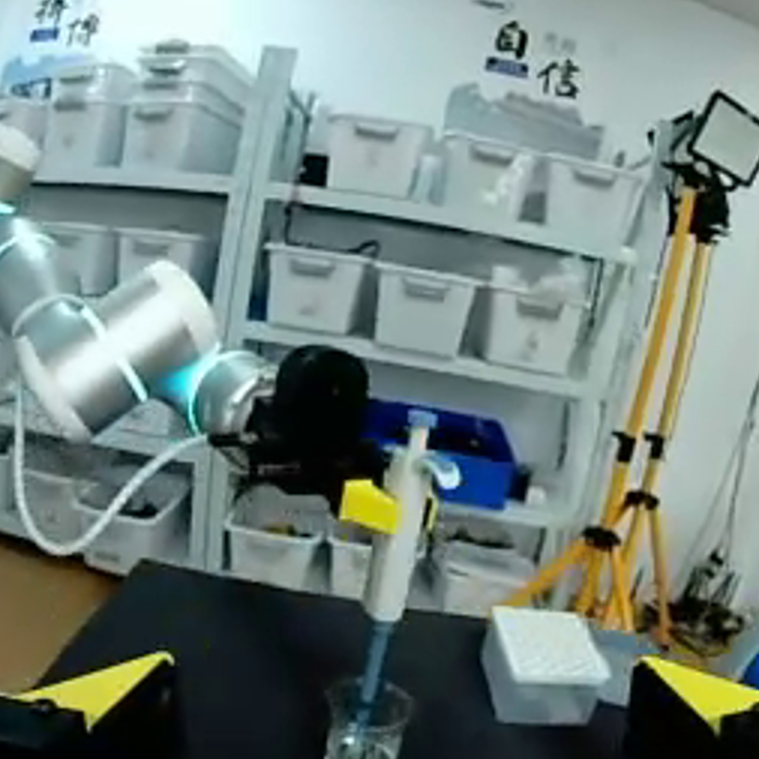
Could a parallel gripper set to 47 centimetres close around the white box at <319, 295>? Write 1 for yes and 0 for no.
1
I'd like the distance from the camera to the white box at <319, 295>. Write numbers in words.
One hundred seventy-four centimetres.
